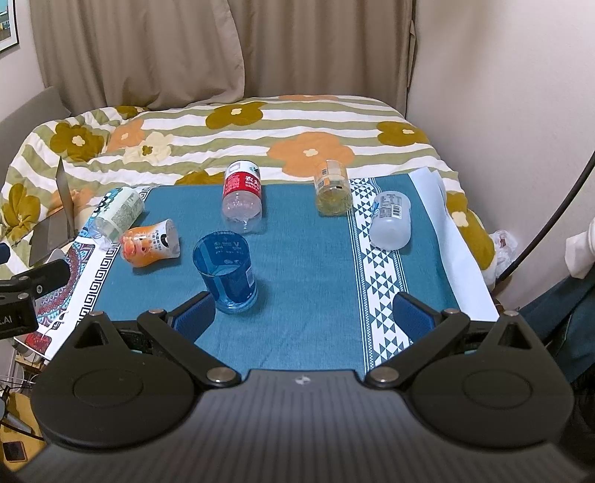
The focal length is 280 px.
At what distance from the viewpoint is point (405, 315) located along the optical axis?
0.388 feet

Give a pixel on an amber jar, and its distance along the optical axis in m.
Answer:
(333,188), 0.410 m

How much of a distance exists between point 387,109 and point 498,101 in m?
0.60

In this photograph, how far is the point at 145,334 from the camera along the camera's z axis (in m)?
0.07

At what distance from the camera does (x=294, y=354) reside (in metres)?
0.29

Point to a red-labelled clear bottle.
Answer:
[242, 199]

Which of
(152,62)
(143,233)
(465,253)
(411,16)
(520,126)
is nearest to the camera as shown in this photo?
(465,253)

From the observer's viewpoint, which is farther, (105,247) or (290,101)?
(290,101)

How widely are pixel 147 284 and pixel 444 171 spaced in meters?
0.82

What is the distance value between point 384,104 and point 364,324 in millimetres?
1253

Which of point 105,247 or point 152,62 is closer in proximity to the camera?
point 105,247

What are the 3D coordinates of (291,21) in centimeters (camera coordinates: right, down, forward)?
(-4.8, -105.3, 109.6)

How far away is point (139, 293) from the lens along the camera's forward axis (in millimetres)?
345

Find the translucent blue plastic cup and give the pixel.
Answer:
(226,273)

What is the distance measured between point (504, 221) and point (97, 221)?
1.07 meters

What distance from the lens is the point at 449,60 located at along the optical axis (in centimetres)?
85.2

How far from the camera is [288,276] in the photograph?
368 mm

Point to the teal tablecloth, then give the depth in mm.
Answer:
(305,282), 362 mm

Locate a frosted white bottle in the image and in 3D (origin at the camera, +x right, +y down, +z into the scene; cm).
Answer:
(391, 219), at (12.0, -1.6, 36.0)

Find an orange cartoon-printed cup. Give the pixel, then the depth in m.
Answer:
[151,243], 0.348 m

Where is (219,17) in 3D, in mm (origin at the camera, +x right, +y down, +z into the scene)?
(-368, -971, 937)

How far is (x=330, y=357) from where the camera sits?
0.953ft

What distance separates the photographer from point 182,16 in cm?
94.3
